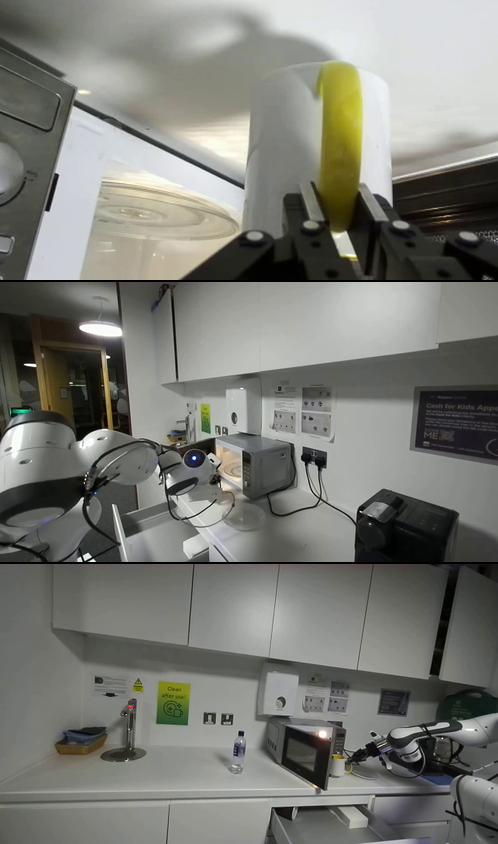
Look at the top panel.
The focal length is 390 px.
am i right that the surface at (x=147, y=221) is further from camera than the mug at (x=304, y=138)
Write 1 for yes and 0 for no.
1
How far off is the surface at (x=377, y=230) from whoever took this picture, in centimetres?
Estimated at 13.2 cm.
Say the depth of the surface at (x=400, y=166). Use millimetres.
The surface at (x=400, y=166) sits about 404 mm away.
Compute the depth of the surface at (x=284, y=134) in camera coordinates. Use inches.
The camera is 7.1 in from the surface at (x=284, y=134).
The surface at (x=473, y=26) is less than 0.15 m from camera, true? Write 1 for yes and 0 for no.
0
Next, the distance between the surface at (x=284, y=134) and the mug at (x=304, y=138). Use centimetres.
I'd say 1.0 cm.
